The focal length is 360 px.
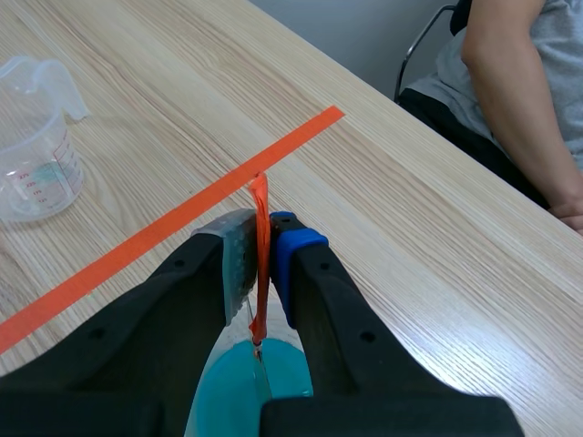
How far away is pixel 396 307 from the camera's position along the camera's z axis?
0.975 ft

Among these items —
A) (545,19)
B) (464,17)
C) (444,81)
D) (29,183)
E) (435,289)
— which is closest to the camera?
(29,183)

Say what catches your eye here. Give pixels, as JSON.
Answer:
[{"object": "orange string", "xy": [260, 228]}]

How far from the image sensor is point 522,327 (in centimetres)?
30.1

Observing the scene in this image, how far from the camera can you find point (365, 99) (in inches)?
16.69

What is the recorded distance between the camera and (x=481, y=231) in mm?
346

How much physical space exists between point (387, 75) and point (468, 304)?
0.802m

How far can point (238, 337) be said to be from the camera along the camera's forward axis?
260mm

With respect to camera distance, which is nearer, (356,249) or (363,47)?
(356,249)

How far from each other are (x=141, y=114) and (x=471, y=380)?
39.2cm

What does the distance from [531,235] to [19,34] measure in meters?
0.607

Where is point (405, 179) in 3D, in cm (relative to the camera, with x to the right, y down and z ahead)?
(11.3, -3.8, 36.8)

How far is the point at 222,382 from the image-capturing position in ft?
0.754

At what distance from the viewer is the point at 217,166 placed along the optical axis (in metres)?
0.349

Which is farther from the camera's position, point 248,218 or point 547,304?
point 547,304

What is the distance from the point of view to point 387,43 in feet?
2.880

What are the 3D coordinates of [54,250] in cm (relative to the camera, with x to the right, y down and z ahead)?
(-19.7, 2.8, 28.7)

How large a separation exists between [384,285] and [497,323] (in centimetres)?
10.1
